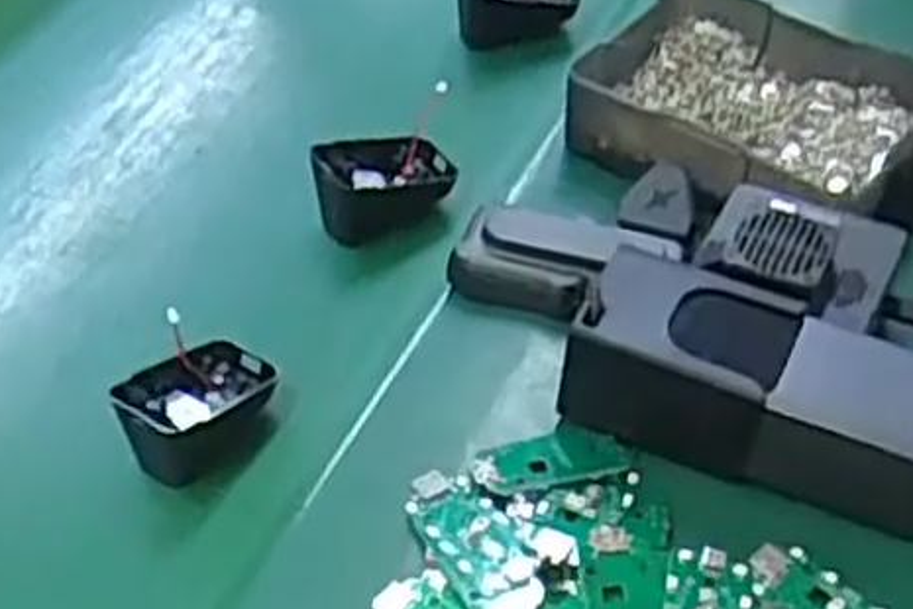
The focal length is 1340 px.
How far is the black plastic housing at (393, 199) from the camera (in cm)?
67.0
